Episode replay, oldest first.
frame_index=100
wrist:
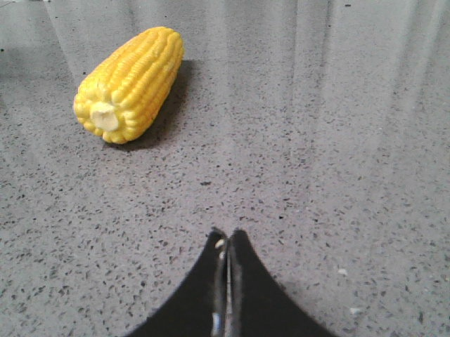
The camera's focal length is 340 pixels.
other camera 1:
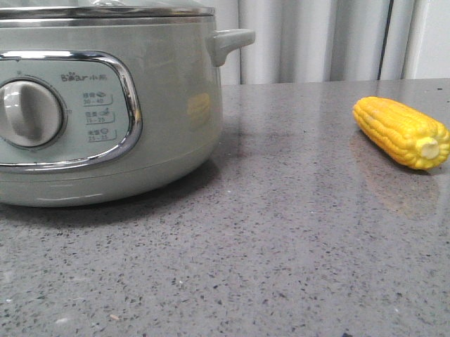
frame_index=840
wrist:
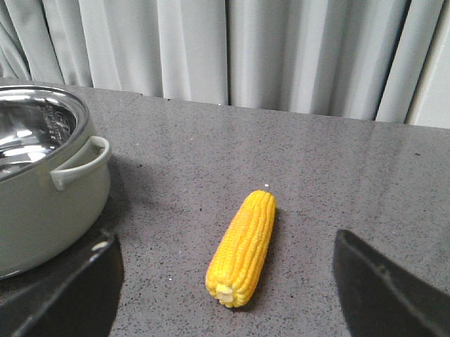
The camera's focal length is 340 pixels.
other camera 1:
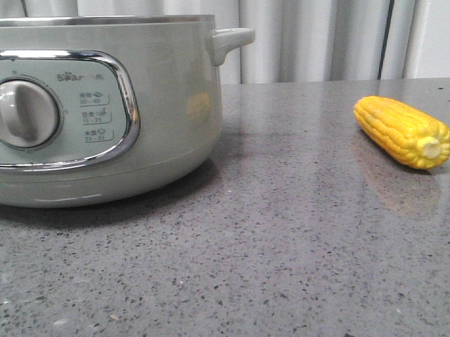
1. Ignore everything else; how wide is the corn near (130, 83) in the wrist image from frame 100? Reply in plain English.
Something like 50 millimetres.
